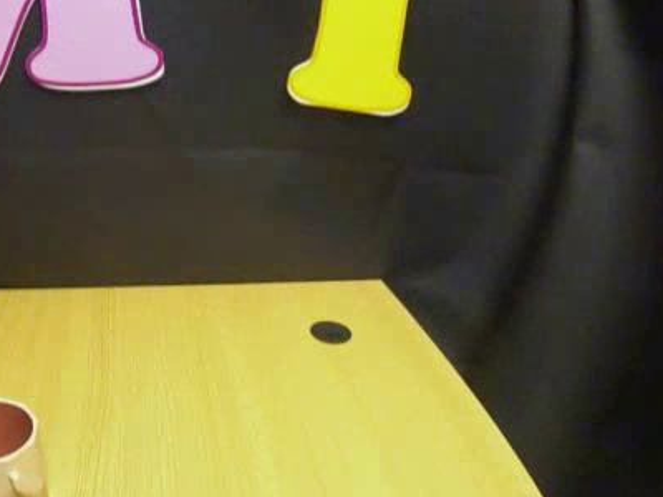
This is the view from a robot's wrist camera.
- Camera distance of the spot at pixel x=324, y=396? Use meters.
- 0.519 meters.
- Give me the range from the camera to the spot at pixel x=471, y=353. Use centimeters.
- 89.9 centimeters.
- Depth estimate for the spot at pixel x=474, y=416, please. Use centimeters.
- 52.6 centimeters.
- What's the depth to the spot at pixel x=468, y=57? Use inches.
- 26.2 inches.
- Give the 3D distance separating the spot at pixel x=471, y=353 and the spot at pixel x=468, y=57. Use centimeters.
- 52.2 centimeters.
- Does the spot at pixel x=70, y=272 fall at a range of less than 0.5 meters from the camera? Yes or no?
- No.
